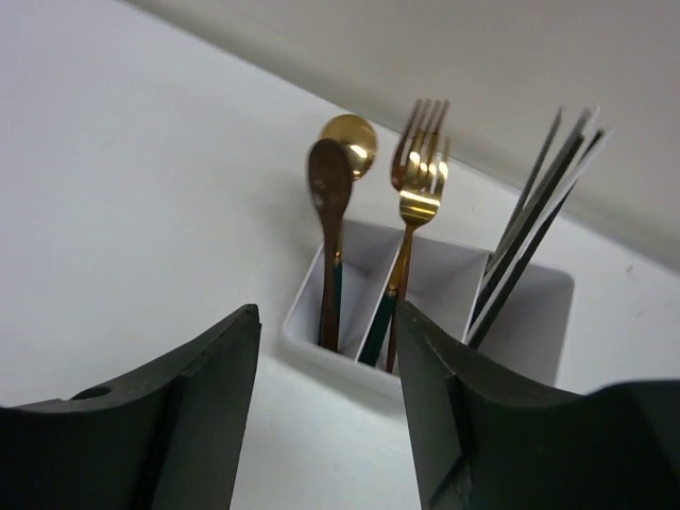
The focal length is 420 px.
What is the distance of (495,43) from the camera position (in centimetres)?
31.0

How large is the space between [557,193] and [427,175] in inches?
2.82

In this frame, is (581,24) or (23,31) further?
(23,31)

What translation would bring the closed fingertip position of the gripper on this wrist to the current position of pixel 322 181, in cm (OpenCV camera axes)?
(-0.8, -6.9, 12.4)

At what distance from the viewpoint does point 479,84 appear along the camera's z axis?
0.348 meters

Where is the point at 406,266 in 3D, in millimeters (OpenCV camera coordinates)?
(42, 5, 276)

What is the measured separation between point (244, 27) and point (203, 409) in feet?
1.287

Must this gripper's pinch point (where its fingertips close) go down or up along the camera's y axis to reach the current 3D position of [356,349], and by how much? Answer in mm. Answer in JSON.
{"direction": "down", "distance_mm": 36}

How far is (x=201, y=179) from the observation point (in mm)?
360

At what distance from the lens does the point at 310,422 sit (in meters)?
0.316

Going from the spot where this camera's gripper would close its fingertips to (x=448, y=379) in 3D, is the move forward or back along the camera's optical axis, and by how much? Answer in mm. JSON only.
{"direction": "back", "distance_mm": 70}

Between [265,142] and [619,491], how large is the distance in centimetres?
38.2

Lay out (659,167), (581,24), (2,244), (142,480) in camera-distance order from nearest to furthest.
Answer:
(142,480)
(581,24)
(2,244)
(659,167)

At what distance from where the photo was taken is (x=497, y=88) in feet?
1.132

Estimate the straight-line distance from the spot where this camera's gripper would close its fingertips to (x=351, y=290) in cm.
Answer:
19.5

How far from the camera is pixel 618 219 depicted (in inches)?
16.94

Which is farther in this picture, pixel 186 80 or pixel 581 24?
pixel 186 80

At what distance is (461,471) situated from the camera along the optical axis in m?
0.068

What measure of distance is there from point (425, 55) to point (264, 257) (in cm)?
21.3

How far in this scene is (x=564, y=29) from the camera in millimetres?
283

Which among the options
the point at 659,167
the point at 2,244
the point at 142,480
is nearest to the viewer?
the point at 142,480

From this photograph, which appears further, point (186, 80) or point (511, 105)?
point (186, 80)

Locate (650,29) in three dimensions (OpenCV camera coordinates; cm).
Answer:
(19.6, -14.5, 26.4)

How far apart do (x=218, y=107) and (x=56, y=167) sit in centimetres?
14.3

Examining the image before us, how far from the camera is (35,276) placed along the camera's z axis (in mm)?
309

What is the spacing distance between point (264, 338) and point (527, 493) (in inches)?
11.48

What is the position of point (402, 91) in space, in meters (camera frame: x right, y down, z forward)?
(0.055, -0.153, 0.386)
